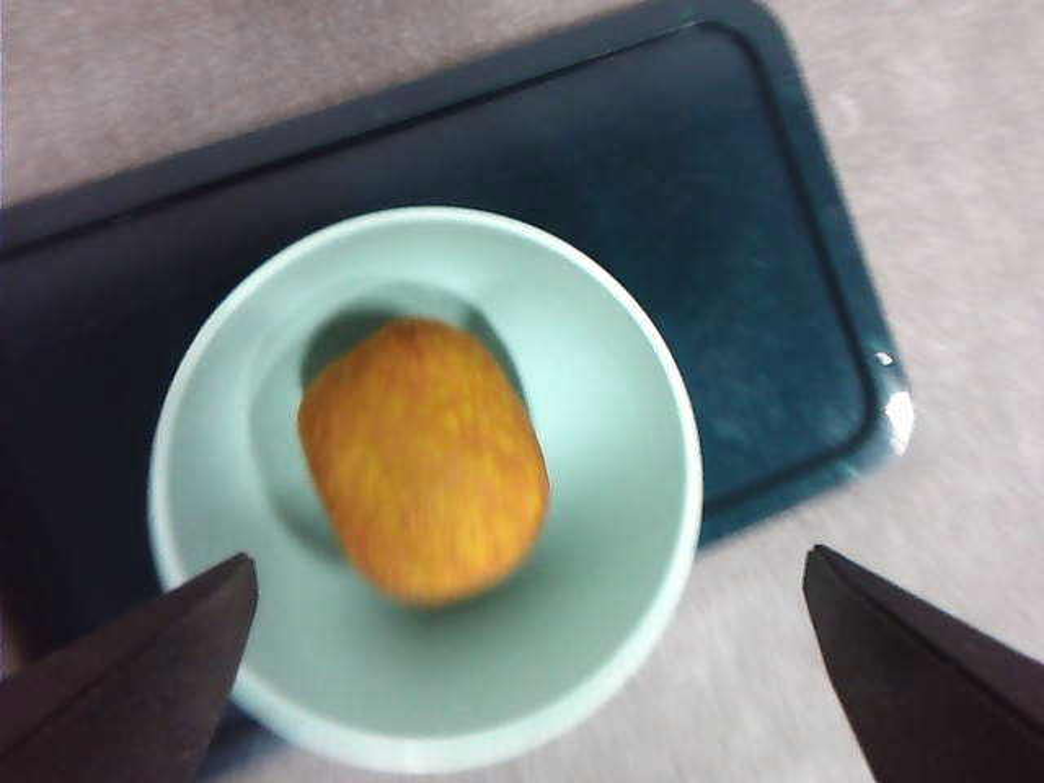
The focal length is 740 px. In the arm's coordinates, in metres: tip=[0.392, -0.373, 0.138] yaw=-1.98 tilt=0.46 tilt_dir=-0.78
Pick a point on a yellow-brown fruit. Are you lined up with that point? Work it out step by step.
Yellow-brown fruit: pixel (424, 460)
Going straight down, the gripper lands at: (497, 530)
Gap right in the image ≈ -0.017 m
Gap up in the image ≈ 0.018 m
Image right, in the arm's axes = (cos(yaw), sin(yaw)) = (cos(-1.98), sin(-1.98)) = (-0.398, -0.917)
Image up, in the arm's axes = (-sin(yaw), cos(yaw)) = (0.917, -0.398)
Move = gap right × image right + gap up × image up = -0.017 × (-0.398, -0.917) + 0.018 × (0.917, -0.398) = (0.023, 0.008) m
Target = tip + move = (0.392, -0.373) + (0.023, 0.008) = (0.415, -0.365) m
Distance to move = √(0.023² + 0.008²) = 0.024 m
Lined up (within 0.02 m)? 0.024 ≥ 0.02, so no
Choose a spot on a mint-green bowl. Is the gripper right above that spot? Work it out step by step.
Mint-green bowl: pixel (628, 367)
Going straight down, the gripper lands at: (497, 530)
Gap right in the image ≈ 0.034 m
Gap up in the image ≈ 0.041 m
Image right, in the arm's axes = (cos(yaw), sin(yaw)) = (cos(-1.98), sin(-1.98)) = (-0.398, -0.917)
Image up, in the arm's axes = (-sin(yaw), cos(yaw)) = (0.917, -0.398)
Move = gap right × image right + gap up × image up = 0.034 × (-0.398, -0.917) + 0.041 × (0.917, -0.398) = (0.024, -0.047) m
Target = tip + move = (0.392, -0.373) + (0.024, -0.047) = (0.416, -0.420) m
Distance to move = √(0.024² + (-0.047)²) = 0.053 m
Lined up (within 0.02 m)? 0.053 ≥ 0.02, so no
